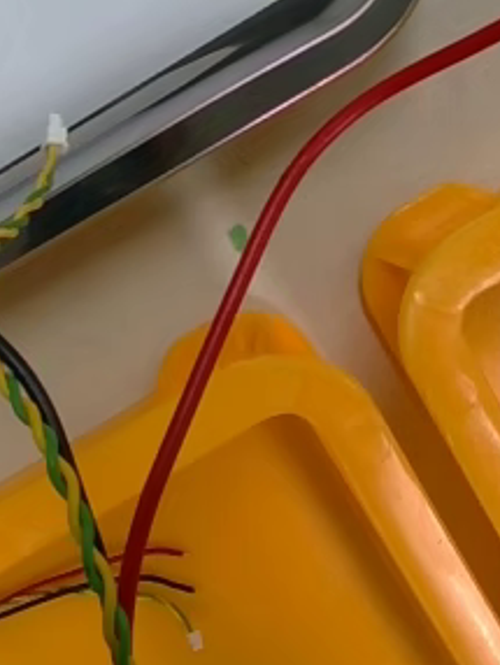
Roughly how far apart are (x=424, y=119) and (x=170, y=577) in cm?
16.3

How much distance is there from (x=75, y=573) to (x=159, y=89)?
0.15m

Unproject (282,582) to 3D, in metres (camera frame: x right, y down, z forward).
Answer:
(0.010, 0.081, 0.304)

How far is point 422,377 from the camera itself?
0.720 feet

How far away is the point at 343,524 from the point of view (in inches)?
11.85

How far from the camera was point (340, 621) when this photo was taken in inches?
12.23

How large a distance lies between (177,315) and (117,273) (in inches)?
0.88

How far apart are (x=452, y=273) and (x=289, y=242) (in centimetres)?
7.4

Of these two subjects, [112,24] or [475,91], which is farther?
[475,91]

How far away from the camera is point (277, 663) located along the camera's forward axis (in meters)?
0.31

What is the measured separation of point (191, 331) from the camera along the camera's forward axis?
281 millimetres

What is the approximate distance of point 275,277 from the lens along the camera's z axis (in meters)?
0.28

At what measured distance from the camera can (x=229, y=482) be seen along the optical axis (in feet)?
0.96

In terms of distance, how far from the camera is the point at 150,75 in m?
0.25

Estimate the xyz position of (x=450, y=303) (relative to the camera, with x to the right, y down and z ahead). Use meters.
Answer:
(0.045, -0.007, 0.215)

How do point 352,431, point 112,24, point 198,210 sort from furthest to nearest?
point 198,210, point 112,24, point 352,431

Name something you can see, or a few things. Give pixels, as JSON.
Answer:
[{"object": "red cable", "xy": [298, 175]}]

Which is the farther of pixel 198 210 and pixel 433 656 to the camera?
pixel 433 656
